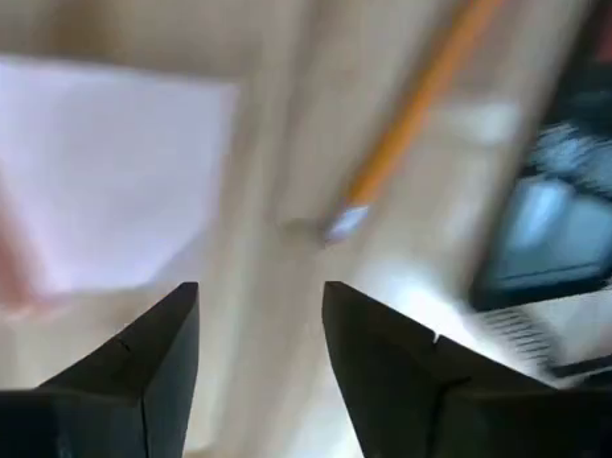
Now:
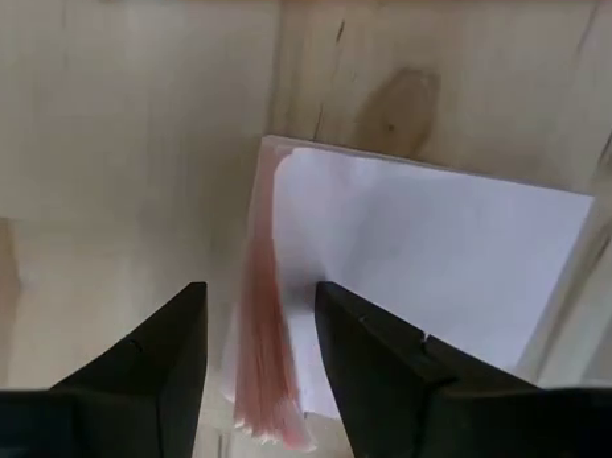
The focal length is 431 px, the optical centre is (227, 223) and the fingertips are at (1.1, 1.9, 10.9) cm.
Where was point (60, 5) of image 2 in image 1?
out of view
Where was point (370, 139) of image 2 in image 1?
[50, 36]
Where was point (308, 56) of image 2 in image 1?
out of view
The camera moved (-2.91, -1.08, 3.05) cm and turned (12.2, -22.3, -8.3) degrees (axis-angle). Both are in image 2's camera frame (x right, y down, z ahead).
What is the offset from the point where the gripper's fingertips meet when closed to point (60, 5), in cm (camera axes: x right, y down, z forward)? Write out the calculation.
Match in image 1: out of view, so can't triangulate
Depth by eye ≈ 10.2 cm
Right of the camera = (x - centre x) × depth / focal length = (60 - 227) × 10.2 / 431 = -4.0 cm
Down from the camera = (y - centre y) × depth / focal length = (5 - 223) × 10.2 / 431 = -5.2 cm
From the fingertips = (right, down, depth) - fingertips = (-4.0, -5.2, 10.2) - (1.1, 1.9, 10.9) = (-5.1, -7.1, -0.7) cm
Between the fingers? no
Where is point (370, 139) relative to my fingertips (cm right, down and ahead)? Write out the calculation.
Match in image 1: (50, 36)
Lens distortion: small
With the camera's turn undone = (50, 36) rotated by (-12.2, 22.3, 8.3) degrees = (251, 137)
Parallax in x = 251 - 370 = -119 px
Pixels from centre = 251 - 227 = 24 px
Depth = (focal length × move right - pixels from centre × move ahead) / parallax = (431 × (-2.91) - 24 × 3.05) / (-119) = (-1254.21 - 73.2) / (-119) = -1327.41 / (-119) = 11.2 cm
Right of the camera = (x - centre x) × depth / focal length = (370 - 227) × 11.2 / 431 = 3.7 cm
Down from the camera = (y - centre y) × depth / focal length = (139 - 223) × 11.2 / 431 = -2.2 cm
From the fingertips = (right, down, depth) - fingertips = (3.7, -2.2, 11.2) - (1.1, 1.9, 10.9) = (2.6, -4.1, 0.3) cm
Between the fingers? no
